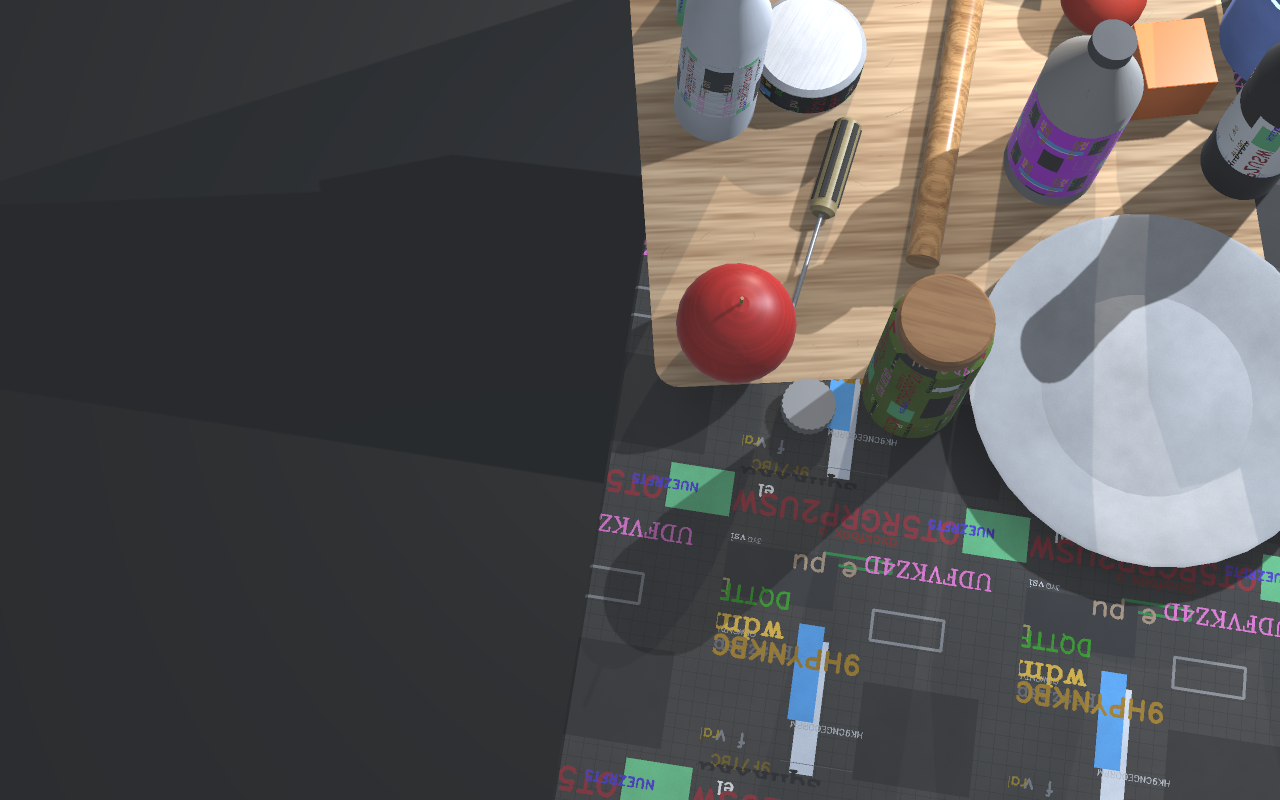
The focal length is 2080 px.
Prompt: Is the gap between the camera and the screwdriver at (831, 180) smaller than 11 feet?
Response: yes

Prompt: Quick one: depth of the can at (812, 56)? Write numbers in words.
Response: five feet

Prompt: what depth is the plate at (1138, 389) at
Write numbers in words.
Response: five feet

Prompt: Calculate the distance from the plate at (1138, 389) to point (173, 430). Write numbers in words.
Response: four feet

